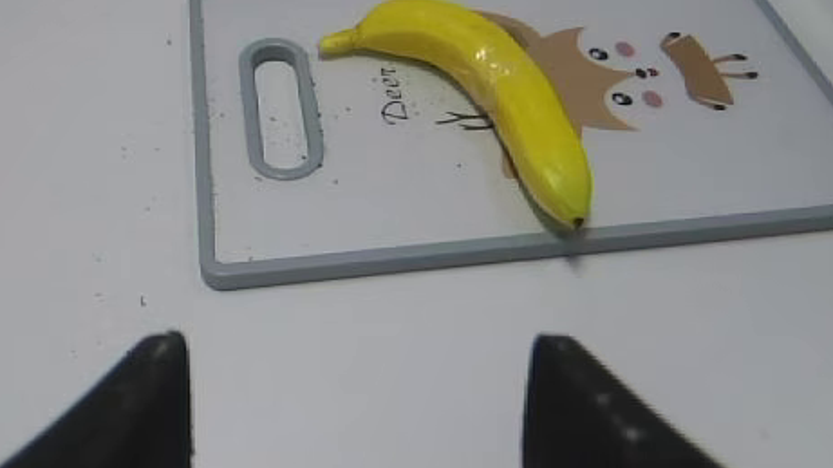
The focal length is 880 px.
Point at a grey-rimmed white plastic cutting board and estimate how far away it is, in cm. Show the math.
Location: (696, 163)
Edges: (196, 139), (830, 86)
Span in the image = √((830 - 196)² + (139 - 86)²) = 636 px
True span ≈ 36.3 cm
Distance from the camera = focal length · true span / span in the image = 880 · 36.3 / 636 = 50.2 cm
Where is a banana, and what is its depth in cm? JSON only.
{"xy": [439, 33], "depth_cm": 49.8}
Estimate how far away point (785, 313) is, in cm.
42.0
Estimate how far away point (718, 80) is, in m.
0.518
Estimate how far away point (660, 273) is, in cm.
43.2
